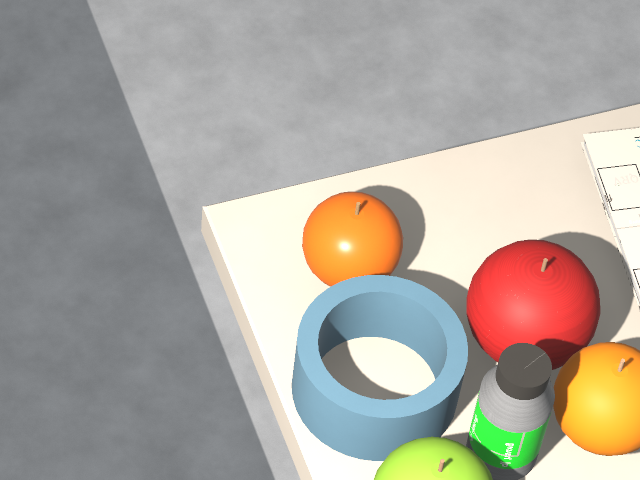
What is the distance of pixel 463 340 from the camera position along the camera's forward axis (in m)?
1.266

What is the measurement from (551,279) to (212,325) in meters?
1.046

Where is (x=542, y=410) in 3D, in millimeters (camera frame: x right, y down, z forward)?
(126, 96, 1216)

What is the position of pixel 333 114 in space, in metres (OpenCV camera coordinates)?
(0.015, -0.144, 2.464)

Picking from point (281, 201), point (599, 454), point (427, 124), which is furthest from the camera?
point (427, 124)

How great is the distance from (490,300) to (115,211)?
1.138m

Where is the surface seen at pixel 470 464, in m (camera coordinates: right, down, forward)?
(0.084, 0.125, 1.200)

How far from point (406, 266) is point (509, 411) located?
17.2 cm

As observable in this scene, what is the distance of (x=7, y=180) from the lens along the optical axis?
2372 mm

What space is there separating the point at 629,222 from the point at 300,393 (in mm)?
258

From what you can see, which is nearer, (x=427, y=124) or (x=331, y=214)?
(x=331, y=214)

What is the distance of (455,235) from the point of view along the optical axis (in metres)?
1.372

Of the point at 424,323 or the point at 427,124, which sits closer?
the point at 424,323

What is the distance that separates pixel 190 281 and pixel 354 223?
102.4 cm

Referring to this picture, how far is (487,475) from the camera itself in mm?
1206

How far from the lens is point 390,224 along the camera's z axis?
1.309 m

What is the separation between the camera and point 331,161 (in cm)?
242.3

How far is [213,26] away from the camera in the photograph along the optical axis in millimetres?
2531

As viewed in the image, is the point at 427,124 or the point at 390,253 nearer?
the point at 390,253

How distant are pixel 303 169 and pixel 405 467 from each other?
1.237 metres

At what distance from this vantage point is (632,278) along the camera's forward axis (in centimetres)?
135.8

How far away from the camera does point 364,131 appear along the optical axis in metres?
2.453

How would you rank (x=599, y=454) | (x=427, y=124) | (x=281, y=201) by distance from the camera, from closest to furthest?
(x=599, y=454) → (x=281, y=201) → (x=427, y=124)
